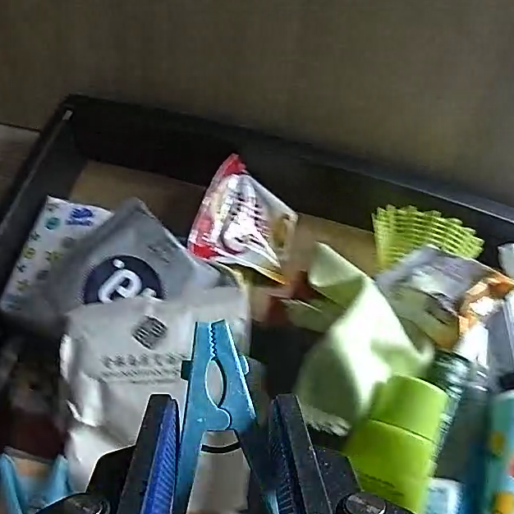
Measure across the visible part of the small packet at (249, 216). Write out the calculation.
True span ≈ 5.3 cm
Edge pixels: (202, 201), (293, 230)
Span in the image = sqrt((293 - 202)^2 + (230 - 201)^2) = 96 px
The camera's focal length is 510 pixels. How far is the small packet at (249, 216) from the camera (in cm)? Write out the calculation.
Distance = focal length * true span / span in the image = 510 * 5.3 / 96 = 28.2 cm
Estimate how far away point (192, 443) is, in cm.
11.1
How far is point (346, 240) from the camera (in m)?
0.283
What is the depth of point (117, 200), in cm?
29.4
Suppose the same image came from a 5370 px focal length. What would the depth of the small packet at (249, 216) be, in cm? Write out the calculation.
Distance = focal length * true span / span in the image = 5370 * 5.3 / 96 = 296.5 cm
